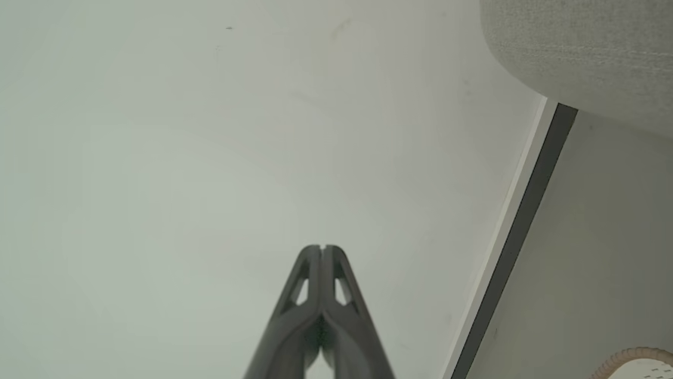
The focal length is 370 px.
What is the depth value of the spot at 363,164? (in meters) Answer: 0.656 m.
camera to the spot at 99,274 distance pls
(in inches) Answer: 26.9 in.
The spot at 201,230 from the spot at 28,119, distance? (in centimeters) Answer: 32.2 cm.
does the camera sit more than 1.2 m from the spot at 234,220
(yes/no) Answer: No.
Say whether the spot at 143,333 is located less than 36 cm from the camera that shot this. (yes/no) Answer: No.
